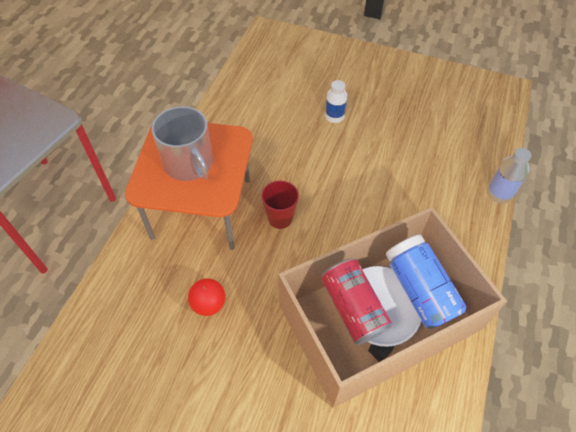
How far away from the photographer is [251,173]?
3.559 feet

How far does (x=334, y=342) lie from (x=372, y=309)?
0.468ft

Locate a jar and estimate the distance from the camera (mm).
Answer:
(425, 281), 790 mm

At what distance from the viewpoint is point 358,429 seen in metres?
0.80

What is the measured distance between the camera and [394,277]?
878 mm

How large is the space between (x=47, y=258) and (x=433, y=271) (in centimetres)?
160.2

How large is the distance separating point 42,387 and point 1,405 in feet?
0.21

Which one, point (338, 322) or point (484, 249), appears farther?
point (484, 249)

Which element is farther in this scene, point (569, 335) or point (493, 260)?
point (569, 335)

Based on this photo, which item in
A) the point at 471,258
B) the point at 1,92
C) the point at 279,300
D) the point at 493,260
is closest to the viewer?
the point at 471,258

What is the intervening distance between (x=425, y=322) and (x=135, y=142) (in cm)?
177.3

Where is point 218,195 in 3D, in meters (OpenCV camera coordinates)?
(-0.120, -0.035, 0.877)

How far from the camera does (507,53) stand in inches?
102.39

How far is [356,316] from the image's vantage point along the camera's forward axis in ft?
2.51

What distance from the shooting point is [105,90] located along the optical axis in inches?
95.61

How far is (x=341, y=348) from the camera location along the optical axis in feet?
2.86

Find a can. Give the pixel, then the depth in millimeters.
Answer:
[356,301], 771 millimeters

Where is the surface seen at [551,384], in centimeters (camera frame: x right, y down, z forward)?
(86.8, 55.3, 167.4)

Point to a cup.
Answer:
[280, 200]

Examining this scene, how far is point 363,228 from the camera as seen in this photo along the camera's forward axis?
1.01m

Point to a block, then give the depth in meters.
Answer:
[380,351], 0.840 meters
